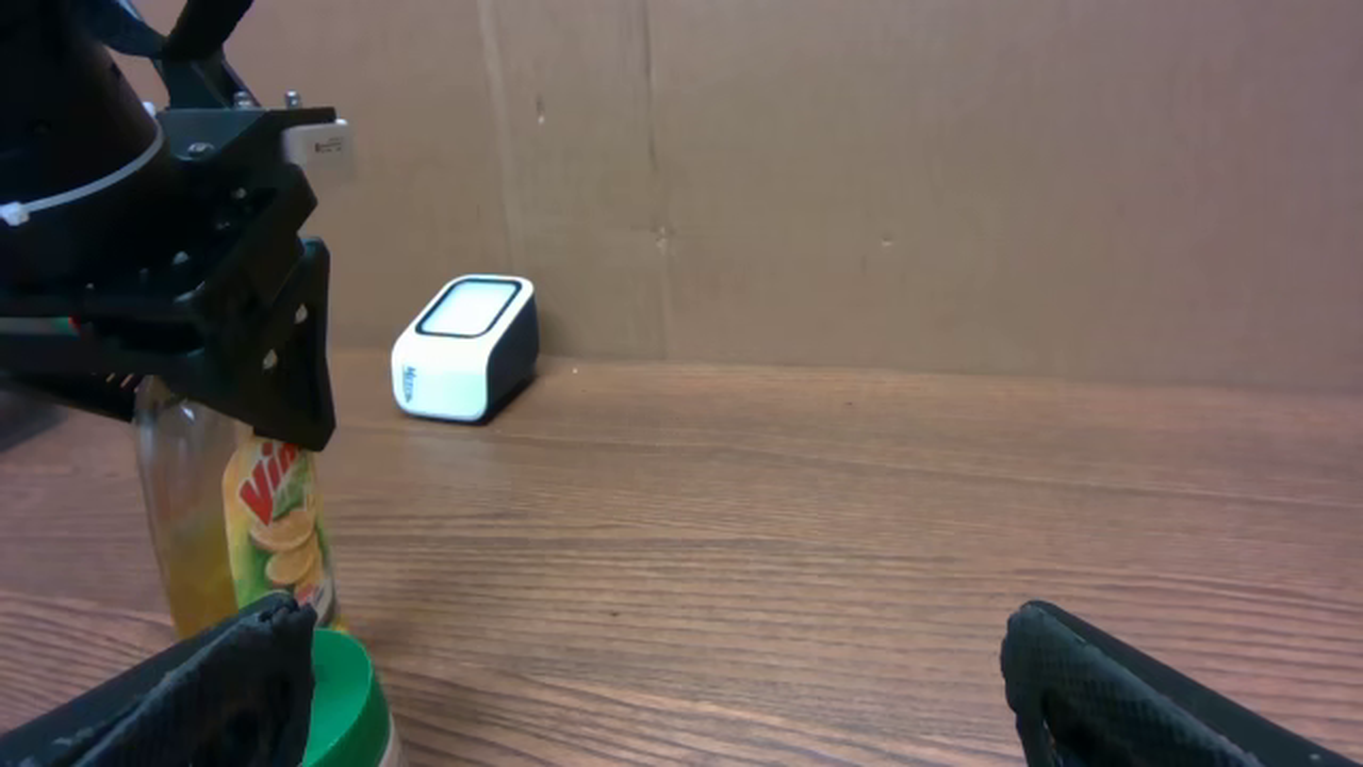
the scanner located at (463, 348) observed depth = 54.5 centimetres
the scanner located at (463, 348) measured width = 12.3 centimetres
